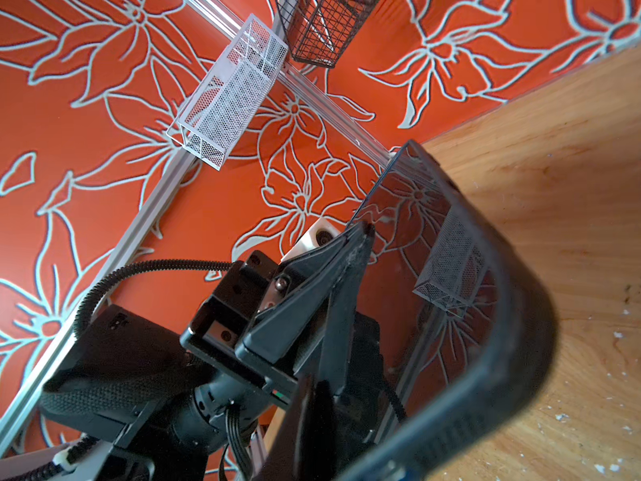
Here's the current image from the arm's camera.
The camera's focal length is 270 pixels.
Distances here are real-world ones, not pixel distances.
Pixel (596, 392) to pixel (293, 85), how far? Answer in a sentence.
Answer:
Between pixel (596, 392) and pixel (293, 85), the distance is 74.1cm.
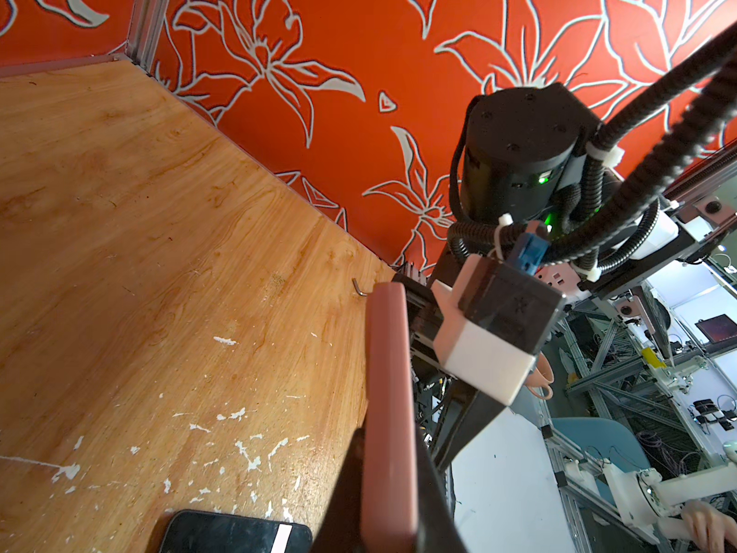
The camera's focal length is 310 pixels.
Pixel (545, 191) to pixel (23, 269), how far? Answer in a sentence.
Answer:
Between pixel (545, 191) and pixel (23, 269), the distance is 48.3cm.
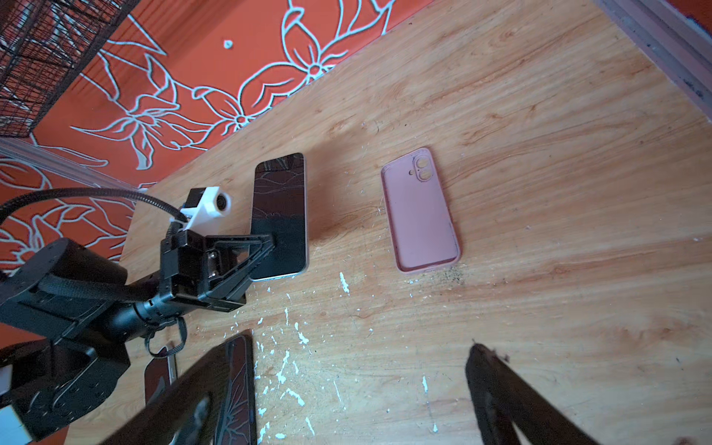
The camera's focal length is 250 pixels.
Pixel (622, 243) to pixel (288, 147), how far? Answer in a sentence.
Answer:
Between pixel (622, 243) and pixel (288, 147), the distance is 48.1cm.
